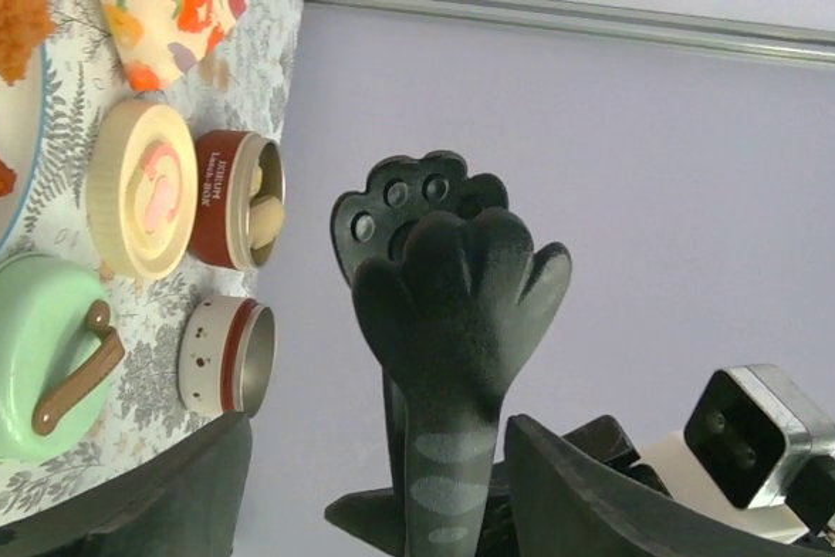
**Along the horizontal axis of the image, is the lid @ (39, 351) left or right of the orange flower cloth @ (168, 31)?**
left

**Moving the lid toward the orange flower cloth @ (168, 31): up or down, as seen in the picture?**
up

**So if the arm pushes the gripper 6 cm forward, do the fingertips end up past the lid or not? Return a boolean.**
false

